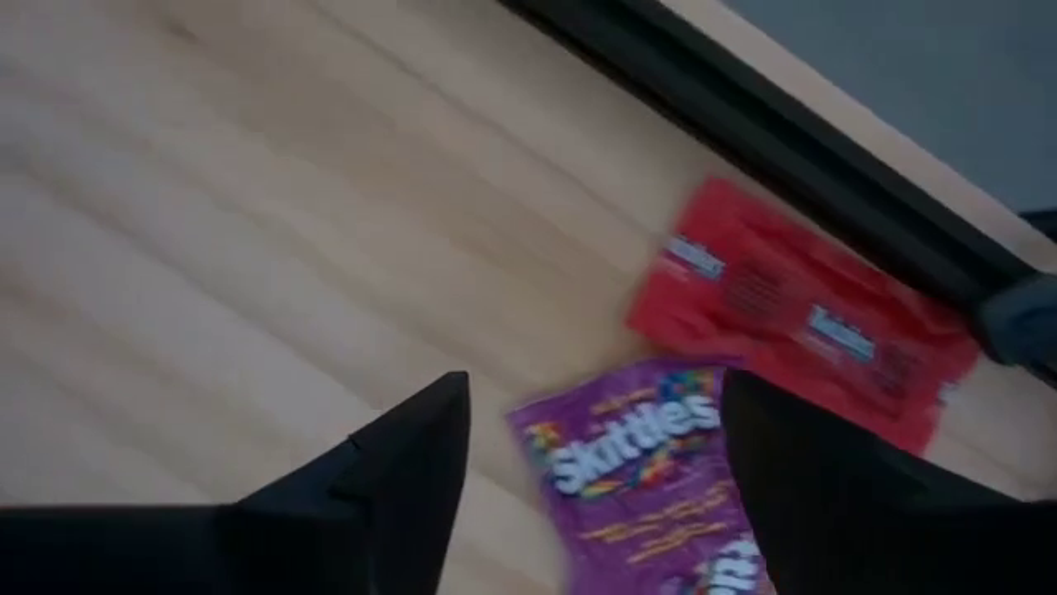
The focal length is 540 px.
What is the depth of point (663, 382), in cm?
17.3
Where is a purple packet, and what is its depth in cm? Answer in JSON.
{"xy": [621, 437], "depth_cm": 17.1}
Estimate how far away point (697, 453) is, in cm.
17.0
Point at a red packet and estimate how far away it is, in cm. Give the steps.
Location: (762, 295)
Edges: (665, 246), (940, 404)
Size in pixels = √((940 − 665)² + (404 − 246)²) = 317 px
Real size ≈ 10.9 cm
Distance from the camera = focal length × real size ÷ size in pixels = 540 × 10.9 ÷ 317 = 18.6 cm
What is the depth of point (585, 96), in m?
0.176
